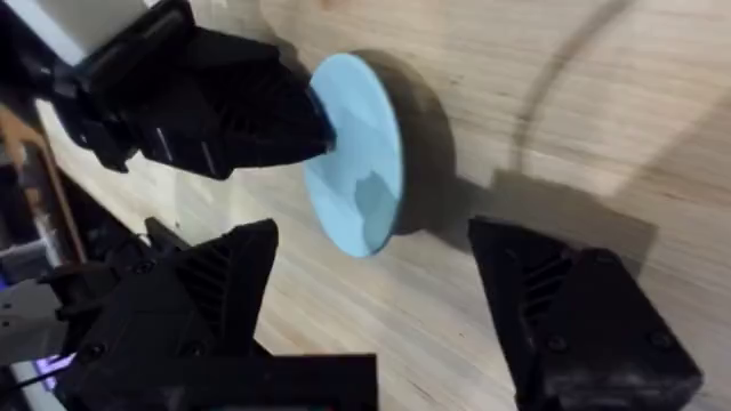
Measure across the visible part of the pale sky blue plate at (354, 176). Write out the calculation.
Physical size ≈ 11.0 cm
Edges: (354, 56), (354, 256)
Size in pixels = 256 - 56 = 200 px
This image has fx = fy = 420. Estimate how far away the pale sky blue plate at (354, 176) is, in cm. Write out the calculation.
Depth = focal length * physical size / size in pixels = 420 * 11.0 / 200 = 23.1 cm
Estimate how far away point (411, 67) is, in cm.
21.6
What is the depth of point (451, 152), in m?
0.218
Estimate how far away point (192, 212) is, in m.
0.471
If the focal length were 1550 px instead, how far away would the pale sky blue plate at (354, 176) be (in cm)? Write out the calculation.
Depth = focal length * physical size / size in pixels = 1550 * 11.0 / 200 = 85.2 cm
